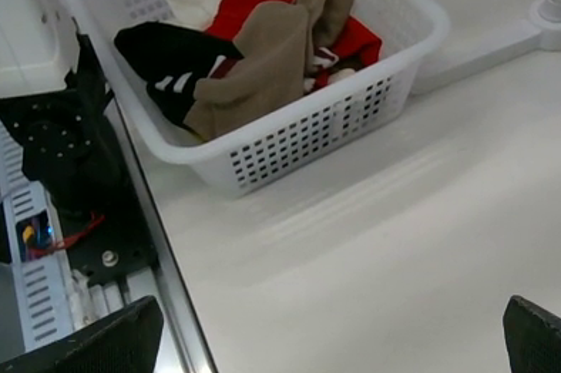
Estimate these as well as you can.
Checking alignment with the basket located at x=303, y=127: does the arm go left or right? -> I'm going with left.
Advance the TCP 22 cm along its approach direction: would it remain short of the basket? -> yes
